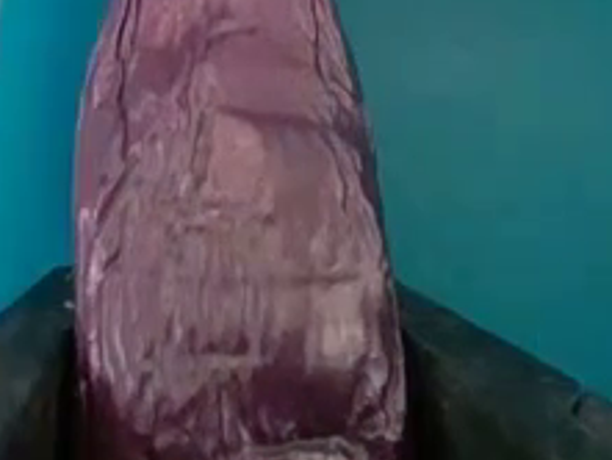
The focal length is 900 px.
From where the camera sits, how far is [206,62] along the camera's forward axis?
3.27 inches

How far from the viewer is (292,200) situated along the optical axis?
0.265ft

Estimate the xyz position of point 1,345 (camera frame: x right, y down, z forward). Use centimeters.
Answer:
(-2.8, 1.1, 7.9)

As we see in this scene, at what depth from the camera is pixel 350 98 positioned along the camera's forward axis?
0.284 feet

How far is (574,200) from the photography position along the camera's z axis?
6.61 inches

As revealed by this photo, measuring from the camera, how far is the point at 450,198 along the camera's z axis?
16.8cm

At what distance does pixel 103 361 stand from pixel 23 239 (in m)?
0.046

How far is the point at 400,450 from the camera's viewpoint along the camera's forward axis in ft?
0.265

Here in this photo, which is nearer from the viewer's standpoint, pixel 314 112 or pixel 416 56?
pixel 314 112

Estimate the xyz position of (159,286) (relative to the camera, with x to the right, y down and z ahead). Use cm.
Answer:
(-1.3, 0.5, 7.8)

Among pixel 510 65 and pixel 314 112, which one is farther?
pixel 510 65

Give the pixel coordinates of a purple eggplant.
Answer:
[231,142]

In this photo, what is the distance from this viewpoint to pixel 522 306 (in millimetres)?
167

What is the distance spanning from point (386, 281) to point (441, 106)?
0.301 ft

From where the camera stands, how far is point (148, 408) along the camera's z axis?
0.077 m

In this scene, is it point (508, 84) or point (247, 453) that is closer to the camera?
point (247, 453)

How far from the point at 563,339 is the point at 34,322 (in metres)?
0.107

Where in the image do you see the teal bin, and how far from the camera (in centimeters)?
(585,59), 17.0 centimeters

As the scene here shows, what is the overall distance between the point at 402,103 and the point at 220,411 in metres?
0.103
